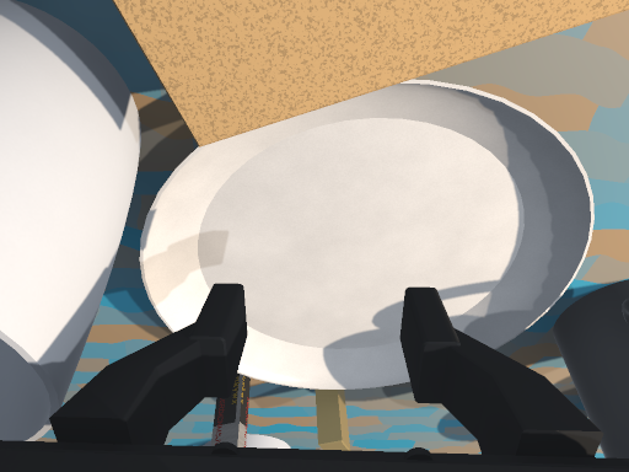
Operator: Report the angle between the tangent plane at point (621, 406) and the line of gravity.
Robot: About 4°.
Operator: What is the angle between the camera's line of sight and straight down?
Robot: About 44°.
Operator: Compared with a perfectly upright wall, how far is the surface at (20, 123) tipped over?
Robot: About 3°.
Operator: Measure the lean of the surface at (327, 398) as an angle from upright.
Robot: About 0°.
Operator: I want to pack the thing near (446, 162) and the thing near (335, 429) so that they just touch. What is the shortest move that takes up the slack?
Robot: About 13 millimeters.
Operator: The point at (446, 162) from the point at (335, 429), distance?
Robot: About 195 millimeters.
